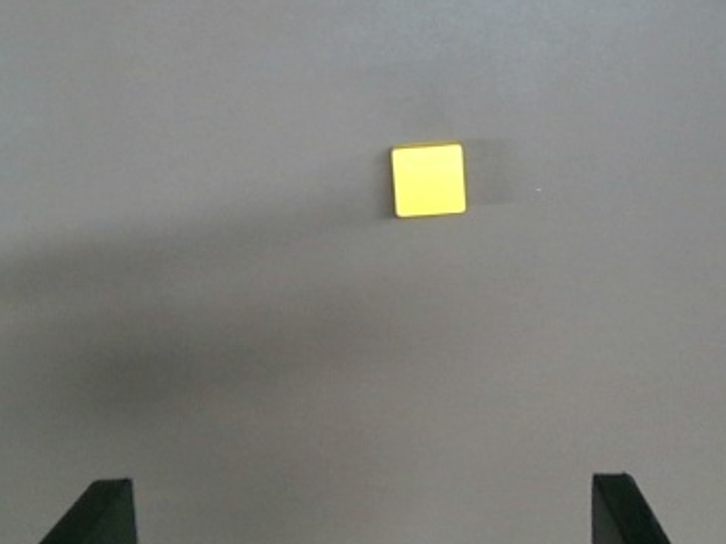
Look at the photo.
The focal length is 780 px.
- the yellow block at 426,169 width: 5.4 centimetres
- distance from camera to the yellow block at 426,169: 57.7 centimetres
